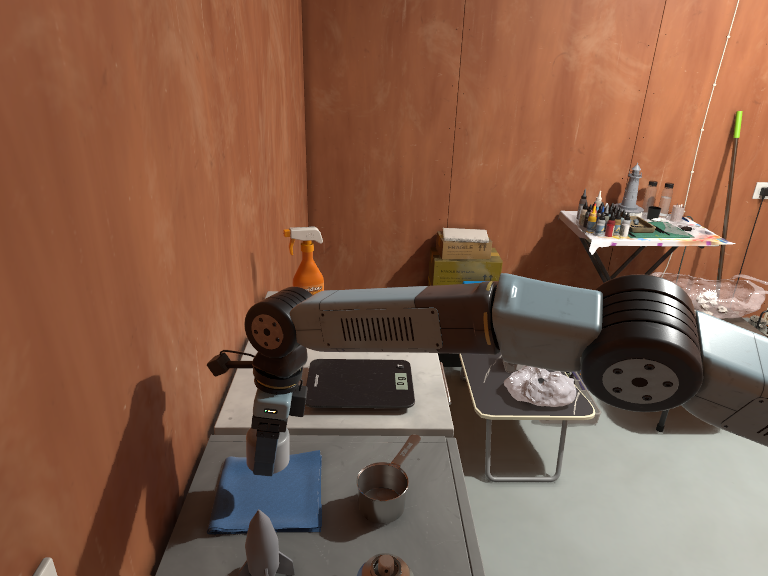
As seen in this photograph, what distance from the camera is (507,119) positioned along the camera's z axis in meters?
2.572

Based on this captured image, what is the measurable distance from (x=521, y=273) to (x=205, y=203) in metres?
2.178

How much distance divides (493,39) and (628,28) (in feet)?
1.949

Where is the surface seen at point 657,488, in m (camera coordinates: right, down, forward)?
(0.982, 0.720, 1.979)

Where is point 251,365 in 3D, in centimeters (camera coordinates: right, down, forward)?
(-18.9, 11.0, 78.6)

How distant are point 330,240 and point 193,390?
1.906 meters

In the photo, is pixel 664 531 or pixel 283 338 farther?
pixel 664 531

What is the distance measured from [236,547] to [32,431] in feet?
1.322

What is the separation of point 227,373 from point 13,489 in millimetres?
715

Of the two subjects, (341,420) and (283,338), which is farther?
(341,420)

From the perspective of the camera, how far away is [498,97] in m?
2.530

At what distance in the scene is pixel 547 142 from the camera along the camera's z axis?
2.621 m

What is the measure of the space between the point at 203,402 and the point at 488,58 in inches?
81.42

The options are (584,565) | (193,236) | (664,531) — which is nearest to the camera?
(193,236)

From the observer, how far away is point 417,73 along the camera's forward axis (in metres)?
2.478

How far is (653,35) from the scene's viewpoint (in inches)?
95.95

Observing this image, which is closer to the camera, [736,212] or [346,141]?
[346,141]

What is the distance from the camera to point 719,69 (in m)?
2.503

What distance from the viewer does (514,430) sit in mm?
2250

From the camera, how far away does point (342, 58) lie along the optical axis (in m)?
2.444

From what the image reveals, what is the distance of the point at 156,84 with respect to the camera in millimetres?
754

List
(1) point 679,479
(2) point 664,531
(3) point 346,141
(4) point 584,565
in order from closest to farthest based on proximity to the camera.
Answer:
(4) point 584,565
(2) point 664,531
(1) point 679,479
(3) point 346,141

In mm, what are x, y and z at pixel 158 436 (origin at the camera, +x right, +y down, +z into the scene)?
(-320, 211, 782)
